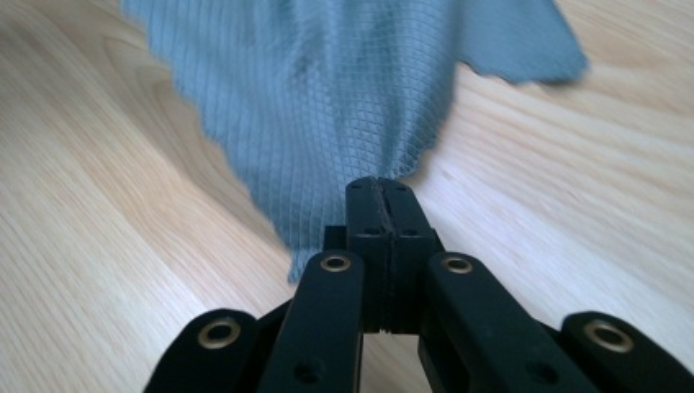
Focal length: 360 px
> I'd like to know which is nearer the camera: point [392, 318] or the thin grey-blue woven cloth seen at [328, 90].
point [392, 318]
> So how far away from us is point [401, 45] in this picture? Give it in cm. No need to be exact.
approximately 13 cm
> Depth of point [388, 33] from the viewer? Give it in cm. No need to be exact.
approximately 14 cm
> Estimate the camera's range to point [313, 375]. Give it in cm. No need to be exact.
approximately 5 cm
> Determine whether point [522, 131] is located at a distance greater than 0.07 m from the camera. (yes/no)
yes
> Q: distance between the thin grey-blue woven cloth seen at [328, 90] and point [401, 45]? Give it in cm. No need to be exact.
approximately 3 cm
